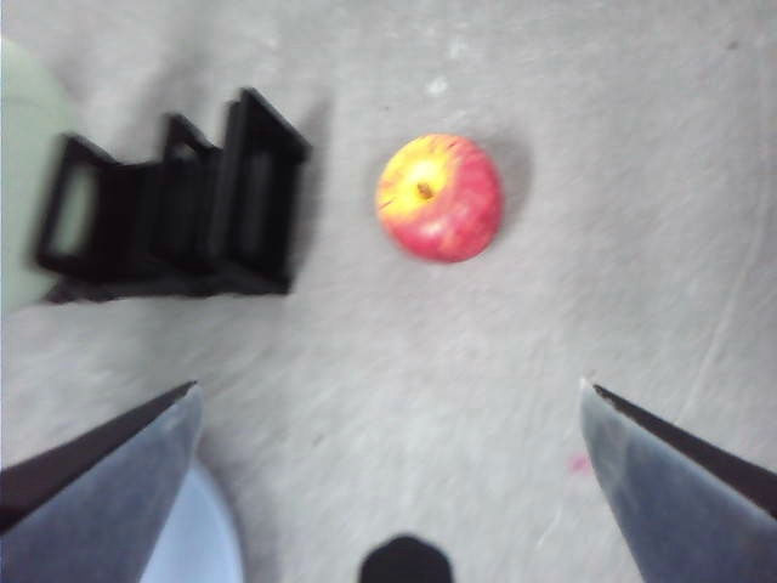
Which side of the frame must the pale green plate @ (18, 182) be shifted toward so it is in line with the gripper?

right

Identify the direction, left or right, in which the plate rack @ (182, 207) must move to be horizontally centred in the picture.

right

